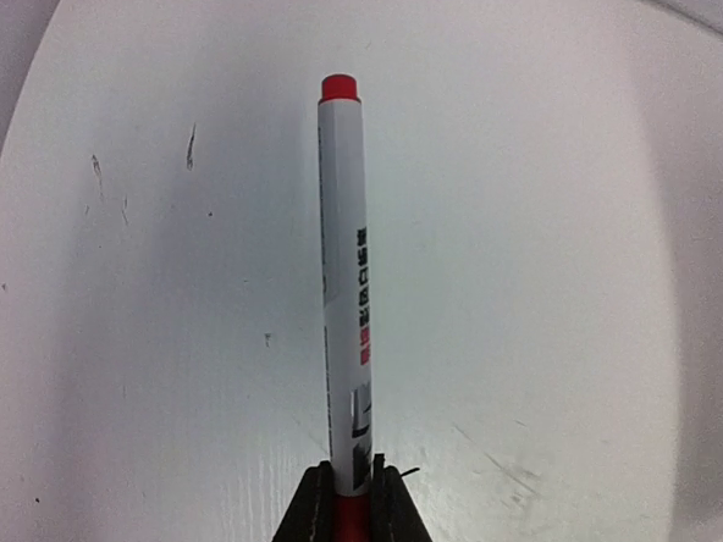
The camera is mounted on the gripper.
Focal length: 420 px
Q: Is distance camera to the spot at pixel (x=623, y=507) smaller than 80 millimetres? (yes/no)
A: no
Q: The spot at pixel (x=248, y=380) is how far from the camera, in millimeters?
A: 193 millimetres
Q: what is distance of the spot at pixel (x=667, y=217) to the camera
Give it in millimeters.
A: 216 millimetres
Q: I want to know how far the spot at pixel (x=111, y=249) is from the camera. Give it in millimeters.
A: 198 millimetres
Q: Say the depth of the spot at pixel (x=501, y=429). Give it in millimeters.
A: 194 millimetres
Q: Give me the depth of the spot at pixel (x=377, y=10). Give it in millimeters.
A: 226 millimetres
Q: What's the distance to the spot at pixel (x=94, y=214) from the camera position, in millimeters?
A: 201 millimetres
Q: What is the direct line distance between the spot at pixel (x=111, y=249) and the spot at pixel (x=667, y=217), in millimeters?
A: 334 millimetres
